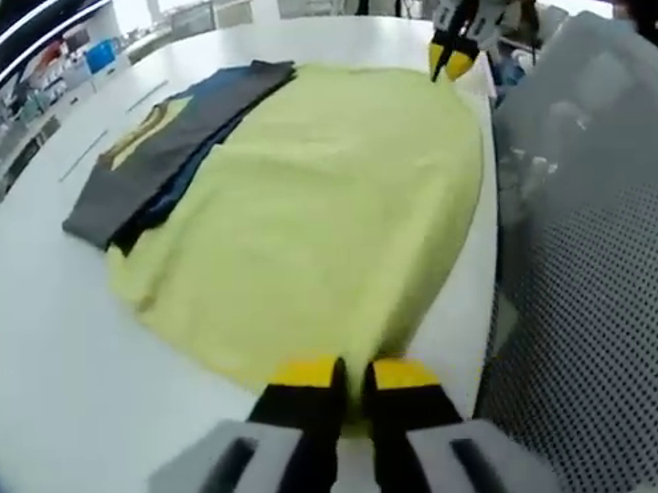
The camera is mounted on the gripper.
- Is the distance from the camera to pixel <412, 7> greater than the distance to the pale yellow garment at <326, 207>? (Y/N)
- Y
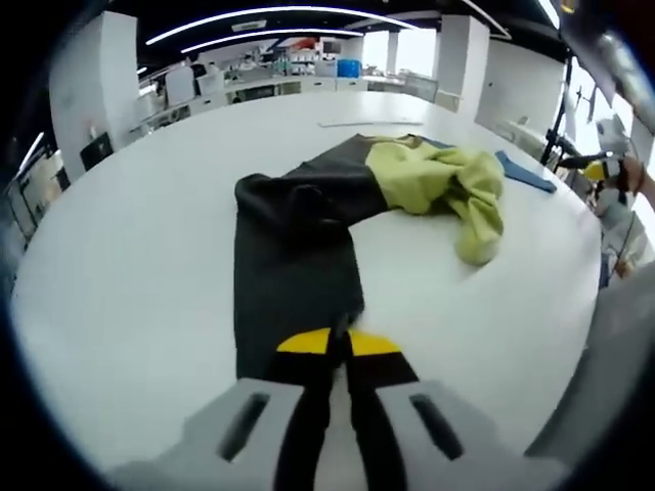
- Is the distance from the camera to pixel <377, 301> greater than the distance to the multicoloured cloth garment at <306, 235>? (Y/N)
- N
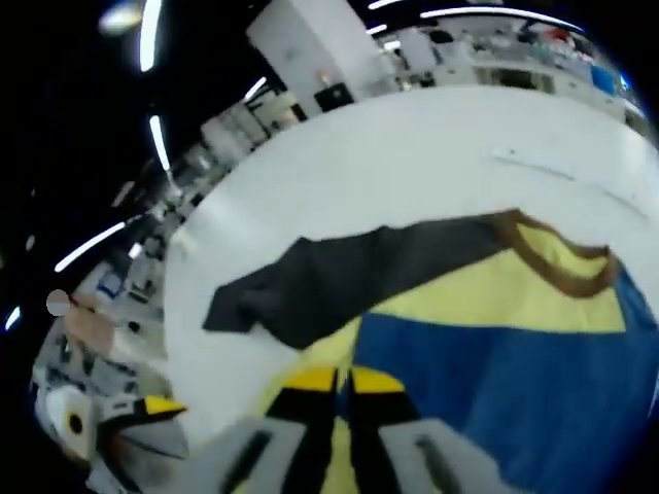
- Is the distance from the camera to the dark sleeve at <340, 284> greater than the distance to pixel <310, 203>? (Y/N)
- N
